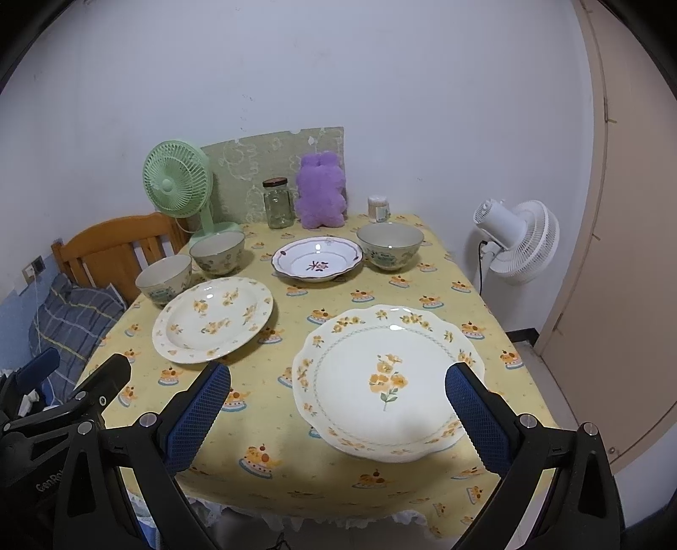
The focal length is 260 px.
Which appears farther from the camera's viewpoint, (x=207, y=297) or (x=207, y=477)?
(x=207, y=297)

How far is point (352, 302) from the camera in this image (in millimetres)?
423

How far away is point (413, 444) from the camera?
0.208 m

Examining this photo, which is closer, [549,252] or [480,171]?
[549,252]

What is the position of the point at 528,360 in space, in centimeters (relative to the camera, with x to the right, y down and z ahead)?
(103.2, 37.8, 108.4)

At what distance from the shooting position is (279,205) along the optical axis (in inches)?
26.99

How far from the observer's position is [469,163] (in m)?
0.697

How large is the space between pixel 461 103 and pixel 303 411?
0.883 meters

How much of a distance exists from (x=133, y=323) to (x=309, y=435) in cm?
41.5

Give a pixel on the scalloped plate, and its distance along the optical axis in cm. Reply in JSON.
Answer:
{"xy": [387, 383], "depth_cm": 28.3}

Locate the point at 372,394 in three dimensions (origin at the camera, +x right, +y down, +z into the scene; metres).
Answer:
(0.040, 0.117, 0.272)

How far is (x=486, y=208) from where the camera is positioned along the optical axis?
0.631 meters

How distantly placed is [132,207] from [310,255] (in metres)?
0.775

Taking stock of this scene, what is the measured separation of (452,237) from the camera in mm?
847

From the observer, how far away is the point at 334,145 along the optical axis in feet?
2.234

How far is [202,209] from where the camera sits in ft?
2.130

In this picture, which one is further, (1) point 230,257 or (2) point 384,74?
(2) point 384,74

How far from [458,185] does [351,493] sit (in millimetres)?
859
